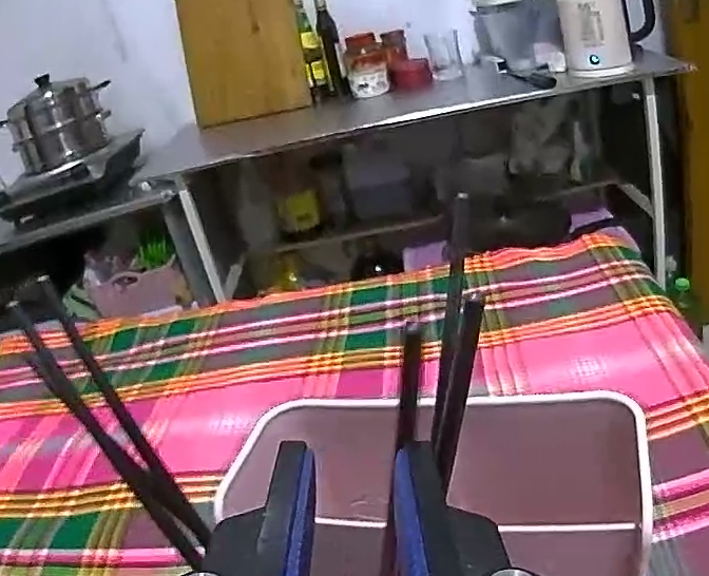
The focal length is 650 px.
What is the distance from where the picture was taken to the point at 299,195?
1.62 metres

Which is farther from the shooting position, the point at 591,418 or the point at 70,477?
the point at 70,477

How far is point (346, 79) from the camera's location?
1584 mm

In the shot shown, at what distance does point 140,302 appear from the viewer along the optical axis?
1.38 m

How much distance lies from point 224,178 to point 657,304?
4.068 ft

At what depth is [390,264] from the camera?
1.69 metres

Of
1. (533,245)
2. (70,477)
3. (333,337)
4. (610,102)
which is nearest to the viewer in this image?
(70,477)

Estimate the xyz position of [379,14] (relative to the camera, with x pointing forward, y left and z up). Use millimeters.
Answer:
(1558, -64, 698)

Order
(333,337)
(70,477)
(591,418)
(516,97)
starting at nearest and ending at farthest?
(591,418), (70,477), (333,337), (516,97)

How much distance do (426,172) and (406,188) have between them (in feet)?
0.22

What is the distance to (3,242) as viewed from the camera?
1.31m

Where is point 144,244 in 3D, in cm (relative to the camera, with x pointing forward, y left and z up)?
(139.1, 46.6, 9.8)

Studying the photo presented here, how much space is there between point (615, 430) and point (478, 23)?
4.935 ft

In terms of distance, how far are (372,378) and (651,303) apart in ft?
0.78

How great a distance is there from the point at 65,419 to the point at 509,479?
46.0 cm

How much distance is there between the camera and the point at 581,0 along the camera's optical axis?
3.703 feet

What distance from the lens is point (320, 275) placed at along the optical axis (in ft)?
5.78

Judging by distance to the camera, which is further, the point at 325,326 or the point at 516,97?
the point at 516,97

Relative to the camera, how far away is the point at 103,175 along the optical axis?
1347 mm

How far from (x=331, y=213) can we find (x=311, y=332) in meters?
1.10

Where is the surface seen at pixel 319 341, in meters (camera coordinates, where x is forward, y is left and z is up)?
(0.581, 0.032, -0.048)

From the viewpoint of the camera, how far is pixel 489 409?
23.7 cm

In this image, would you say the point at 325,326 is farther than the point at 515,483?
Yes
